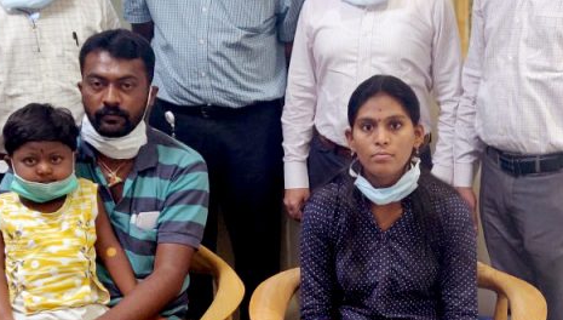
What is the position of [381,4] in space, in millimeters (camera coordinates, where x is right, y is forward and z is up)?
(263, 3787, 407)

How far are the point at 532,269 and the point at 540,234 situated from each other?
12 centimetres

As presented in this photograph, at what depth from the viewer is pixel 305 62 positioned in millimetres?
3885

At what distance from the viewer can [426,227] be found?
311 centimetres

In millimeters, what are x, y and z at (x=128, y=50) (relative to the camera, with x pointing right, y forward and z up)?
(-342, 3237, 246)

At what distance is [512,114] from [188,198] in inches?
32.5

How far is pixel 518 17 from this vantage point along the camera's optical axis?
11.6 ft

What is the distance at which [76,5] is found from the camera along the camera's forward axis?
3.75 metres

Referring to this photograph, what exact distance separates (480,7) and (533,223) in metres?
0.59

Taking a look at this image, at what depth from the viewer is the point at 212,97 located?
396cm

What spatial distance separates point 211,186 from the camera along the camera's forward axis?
13.0ft

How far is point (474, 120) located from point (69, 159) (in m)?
1.11

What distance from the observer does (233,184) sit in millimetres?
3969

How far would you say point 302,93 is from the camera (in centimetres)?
389

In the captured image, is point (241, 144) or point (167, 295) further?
point (241, 144)

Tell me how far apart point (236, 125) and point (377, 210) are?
926mm

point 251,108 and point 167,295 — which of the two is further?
point 251,108

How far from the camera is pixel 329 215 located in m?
3.13

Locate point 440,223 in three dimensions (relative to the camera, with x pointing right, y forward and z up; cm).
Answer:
(34, 311, -14)

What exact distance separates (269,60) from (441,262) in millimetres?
1121
